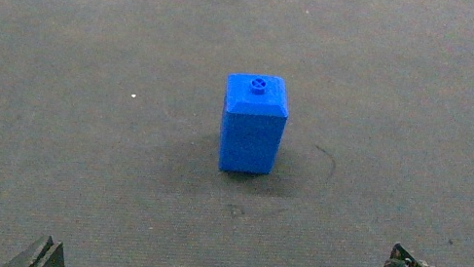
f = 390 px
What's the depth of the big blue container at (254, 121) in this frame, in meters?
0.284 meters
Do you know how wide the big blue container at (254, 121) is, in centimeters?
4.5 centimeters
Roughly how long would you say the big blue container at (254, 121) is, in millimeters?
80 millimeters
